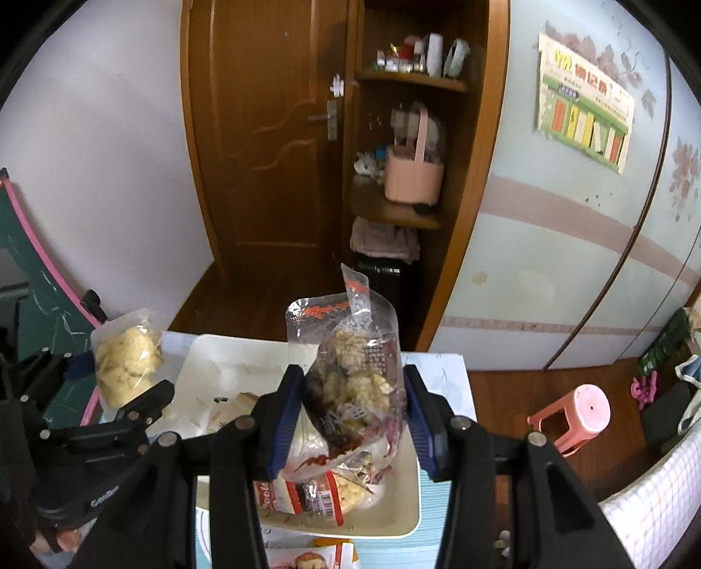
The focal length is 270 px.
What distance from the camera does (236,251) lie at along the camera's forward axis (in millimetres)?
1559

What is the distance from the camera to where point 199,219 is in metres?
1.347

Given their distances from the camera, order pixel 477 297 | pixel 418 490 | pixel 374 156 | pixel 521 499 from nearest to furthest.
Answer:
pixel 521 499, pixel 418 490, pixel 477 297, pixel 374 156

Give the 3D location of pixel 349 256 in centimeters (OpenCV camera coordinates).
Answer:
(-0.8, -23.8, 141.5)

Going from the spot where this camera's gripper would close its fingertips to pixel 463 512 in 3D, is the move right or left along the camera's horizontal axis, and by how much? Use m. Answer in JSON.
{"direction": "right", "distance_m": 0.023}

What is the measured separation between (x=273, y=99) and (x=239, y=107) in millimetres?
180

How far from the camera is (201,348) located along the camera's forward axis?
34.9 cm

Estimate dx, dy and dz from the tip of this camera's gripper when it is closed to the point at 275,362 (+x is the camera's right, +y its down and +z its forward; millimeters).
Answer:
(-114, 55, 252)

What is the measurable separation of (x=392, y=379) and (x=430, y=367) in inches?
14.29

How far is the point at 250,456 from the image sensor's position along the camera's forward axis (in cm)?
6.4

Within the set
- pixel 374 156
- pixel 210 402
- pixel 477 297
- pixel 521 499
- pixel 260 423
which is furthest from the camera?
pixel 374 156

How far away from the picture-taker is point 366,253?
1.035 m

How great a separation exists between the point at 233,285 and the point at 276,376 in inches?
50.71

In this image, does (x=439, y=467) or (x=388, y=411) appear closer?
(x=439, y=467)

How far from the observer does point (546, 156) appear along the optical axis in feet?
1.584

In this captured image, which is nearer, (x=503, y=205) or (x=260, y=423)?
(x=260, y=423)

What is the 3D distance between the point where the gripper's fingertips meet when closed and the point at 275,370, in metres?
0.300

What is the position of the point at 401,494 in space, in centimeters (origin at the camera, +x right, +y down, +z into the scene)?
(6.0, 22.7, 25.2)

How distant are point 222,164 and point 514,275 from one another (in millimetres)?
1442

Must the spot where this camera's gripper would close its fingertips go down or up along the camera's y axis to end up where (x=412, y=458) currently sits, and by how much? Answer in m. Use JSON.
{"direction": "down", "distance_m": 0.139}

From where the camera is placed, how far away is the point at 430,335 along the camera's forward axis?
0.968 metres

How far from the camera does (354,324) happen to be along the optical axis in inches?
4.73

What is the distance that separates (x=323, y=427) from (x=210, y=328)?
1.400 metres

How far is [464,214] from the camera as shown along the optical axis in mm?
627

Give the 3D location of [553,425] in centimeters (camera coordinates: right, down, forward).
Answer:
(96.3, 59.1, 90.6)

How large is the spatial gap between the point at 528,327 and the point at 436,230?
0.575m

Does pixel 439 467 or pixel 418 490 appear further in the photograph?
pixel 418 490
